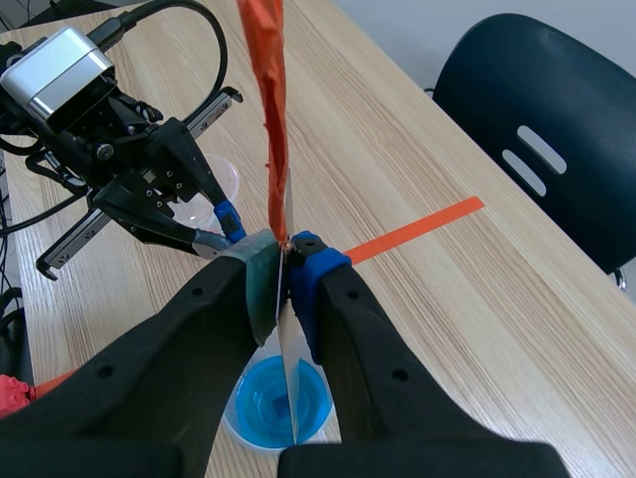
How do the surface at (467, 24) and the surface at (506, 37) compare, which is closer to the camera?
Answer:
It looks like the surface at (506, 37) is nearer.
Compute the depth of the surface at (532, 92) in camera coordinates. Give it in centimeters.
Answer:
Its depth is about 60 centimetres.
Which has the larger distance to the camera, the surface at (52, 344) or the surface at (50, 198)?
Answer:
The surface at (50, 198) lies farther out.
how far away is the surface at (484, 63) from the surface at (532, 92)
Give it in centimeters.
Answer:
Best guess: 9 centimetres.
Depth-wise, the surface at (484, 63) or the surface at (226, 309): which comes first?
Answer:
the surface at (226, 309)
Give an estimate of the distance between the surface at (506, 37) and the surface at (226, 309). Give it in centimeters.
Answer:
About 70 centimetres.
